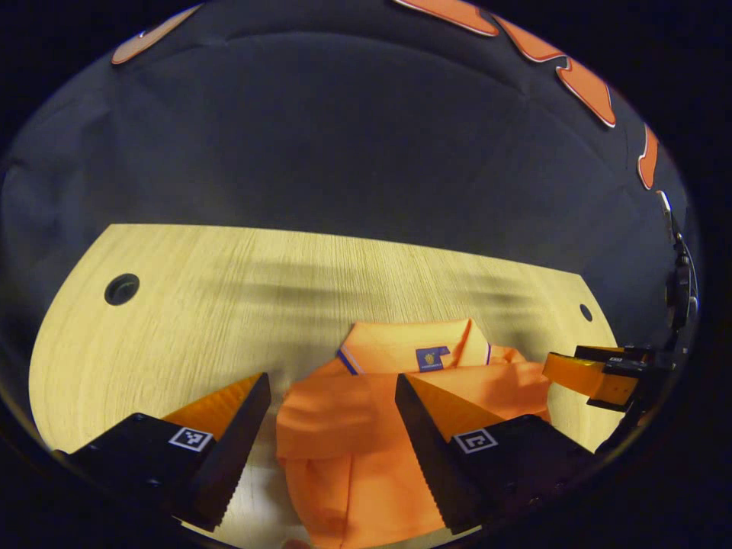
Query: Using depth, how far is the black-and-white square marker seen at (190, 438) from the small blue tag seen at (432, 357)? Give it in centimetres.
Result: Best guess: 23.2 cm.
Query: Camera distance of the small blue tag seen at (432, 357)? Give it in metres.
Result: 0.238 m from the camera.
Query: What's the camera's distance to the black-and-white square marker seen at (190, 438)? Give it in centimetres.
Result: 5.0 cm from the camera.
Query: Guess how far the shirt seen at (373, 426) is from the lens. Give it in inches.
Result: Maybe 6.8 in.
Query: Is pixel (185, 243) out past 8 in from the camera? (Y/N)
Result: Y
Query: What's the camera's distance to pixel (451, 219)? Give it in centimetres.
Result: Pixel (451, 219) sits about 32.7 cm away.
